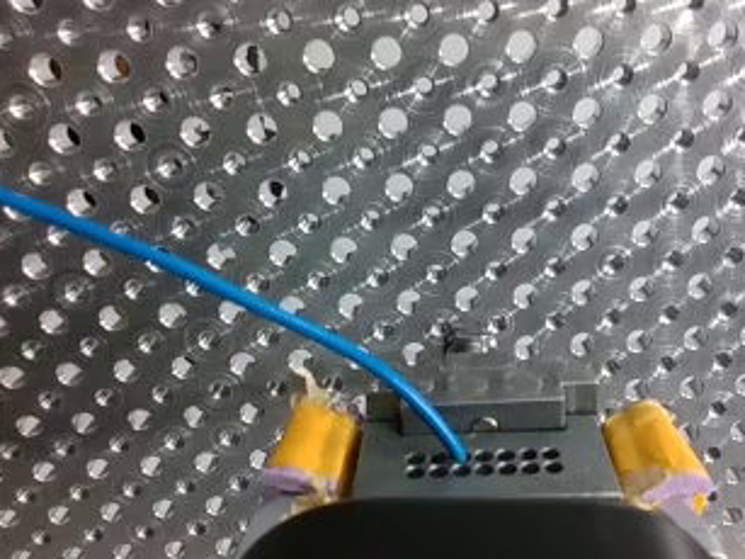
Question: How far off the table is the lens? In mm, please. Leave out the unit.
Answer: 231

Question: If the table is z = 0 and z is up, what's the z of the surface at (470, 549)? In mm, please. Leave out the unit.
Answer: 164

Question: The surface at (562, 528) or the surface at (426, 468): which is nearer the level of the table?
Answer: surface at (426, 468)

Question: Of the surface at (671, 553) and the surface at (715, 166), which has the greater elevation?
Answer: surface at (671, 553)

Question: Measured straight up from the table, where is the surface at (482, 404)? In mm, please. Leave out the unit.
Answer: 132

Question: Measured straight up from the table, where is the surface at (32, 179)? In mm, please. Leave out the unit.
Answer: 0

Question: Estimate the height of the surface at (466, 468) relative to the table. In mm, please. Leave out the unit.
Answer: 142

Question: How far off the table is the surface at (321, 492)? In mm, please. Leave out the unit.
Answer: 147

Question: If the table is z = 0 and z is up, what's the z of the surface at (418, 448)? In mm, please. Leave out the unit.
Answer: 137

